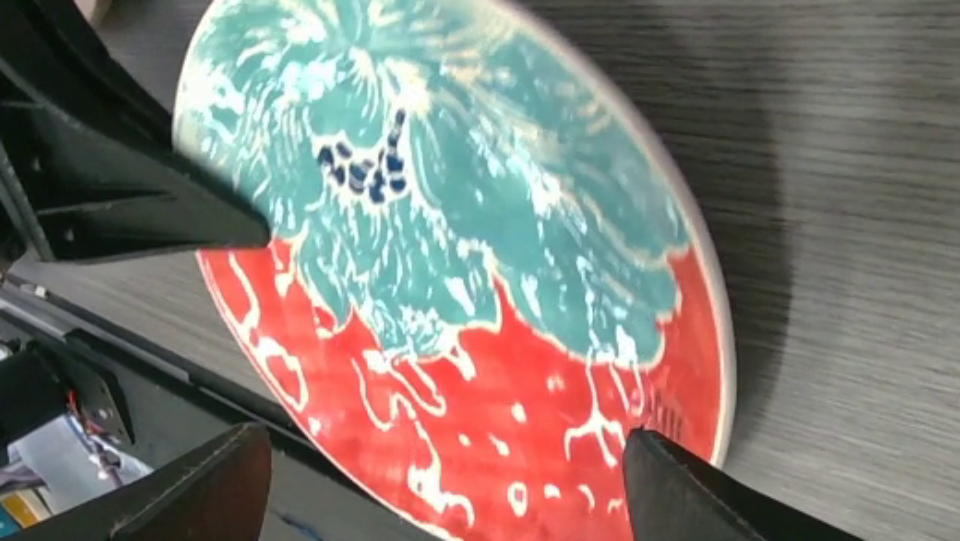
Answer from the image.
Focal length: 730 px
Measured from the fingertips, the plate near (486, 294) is 9.5 cm away.
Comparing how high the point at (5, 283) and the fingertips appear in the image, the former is higher.
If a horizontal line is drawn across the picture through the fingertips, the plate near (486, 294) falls above it.
